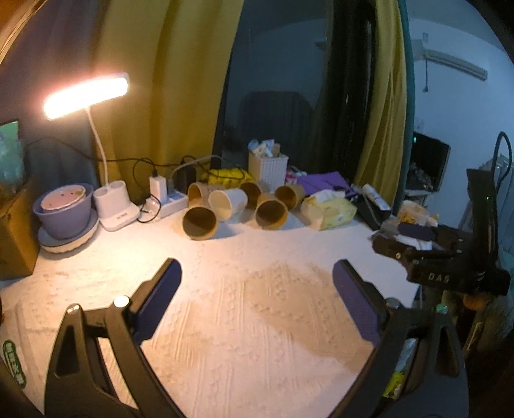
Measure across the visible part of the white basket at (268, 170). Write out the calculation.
Actual span ≈ 11.4 cm
Opposite edges: (249, 171), (285, 173)
Span in pixels = sqrt((285 - 249)^2 + (173 - 171)^2) = 36 px
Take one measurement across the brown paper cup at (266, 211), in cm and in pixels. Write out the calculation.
Actual span ≈ 7.2 cm
Opposite edges: (256, 209), (287, 215)
Span in pixels = sqrt((287 - 256)^2 + (215 - 209)^2) = 32 px
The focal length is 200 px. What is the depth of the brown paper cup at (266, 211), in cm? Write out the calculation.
Depth = focal length * actual span / span in pixels = 200 * 7.2 / 32 = 45.0 cm
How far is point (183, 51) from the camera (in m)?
0.325
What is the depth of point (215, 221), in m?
0.383
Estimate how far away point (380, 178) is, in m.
0.993
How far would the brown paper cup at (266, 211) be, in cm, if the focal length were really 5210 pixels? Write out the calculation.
Depth = focal length * actual span / span in pixels = 5210 * 7.2 / 32 = 1172.2 cm
